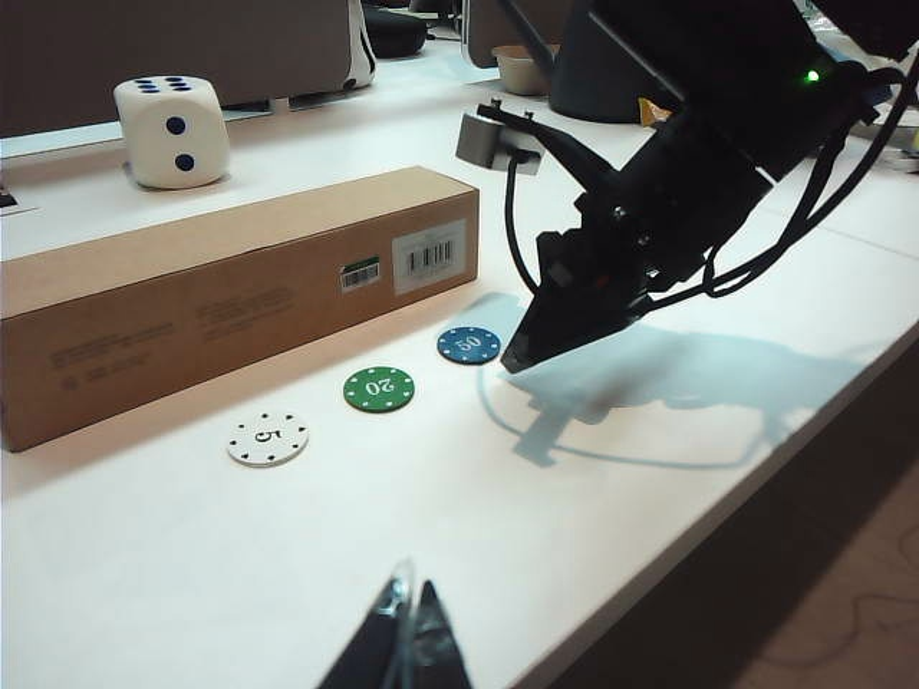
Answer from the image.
Locate the die in 3D relative to the camera. Output x, y, z in meters, where the axes are x right, y down, z forward.

-0.254, -0.194, 0.552

how far is the blue chip from the camera along each axis (x right, y down, z forward)? give three numbers in meters.

-0.004, -0.001, 0.391

